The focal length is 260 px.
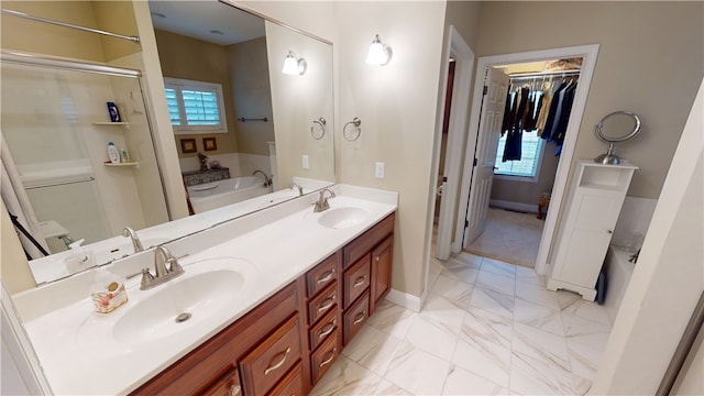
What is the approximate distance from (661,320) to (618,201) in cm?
195

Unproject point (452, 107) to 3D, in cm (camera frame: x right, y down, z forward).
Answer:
(93, -84, 239)

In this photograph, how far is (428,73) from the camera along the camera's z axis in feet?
5.29

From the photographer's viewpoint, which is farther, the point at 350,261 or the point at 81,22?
the point at 350,261

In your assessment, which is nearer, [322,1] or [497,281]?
[322,1]

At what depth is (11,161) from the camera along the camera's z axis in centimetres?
79

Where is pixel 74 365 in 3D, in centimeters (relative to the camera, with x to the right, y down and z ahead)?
(-71, 43, 66)

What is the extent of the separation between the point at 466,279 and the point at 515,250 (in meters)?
1.00

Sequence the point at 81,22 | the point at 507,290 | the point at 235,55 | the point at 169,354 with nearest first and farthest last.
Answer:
the point at 169,354 → the point at 81,22 → the point at 235,55 → the point at 507,290

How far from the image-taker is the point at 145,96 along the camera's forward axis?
3.50 ft

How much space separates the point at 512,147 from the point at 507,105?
0.63 metres

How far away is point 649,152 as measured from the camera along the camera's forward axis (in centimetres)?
202

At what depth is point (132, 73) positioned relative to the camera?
3.30ft

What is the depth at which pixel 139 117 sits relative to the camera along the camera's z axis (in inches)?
41.4

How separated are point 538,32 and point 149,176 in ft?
9.71

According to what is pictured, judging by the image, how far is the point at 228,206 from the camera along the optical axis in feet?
4.70

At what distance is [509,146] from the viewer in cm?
392

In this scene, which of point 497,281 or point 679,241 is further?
point 497,281

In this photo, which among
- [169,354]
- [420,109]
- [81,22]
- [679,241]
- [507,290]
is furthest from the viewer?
[507,290]

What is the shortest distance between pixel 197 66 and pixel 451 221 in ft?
8.21

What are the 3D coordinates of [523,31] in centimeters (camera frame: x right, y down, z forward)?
(147, -143, 222)

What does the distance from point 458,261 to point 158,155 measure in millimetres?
2753

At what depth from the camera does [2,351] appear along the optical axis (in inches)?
14.5
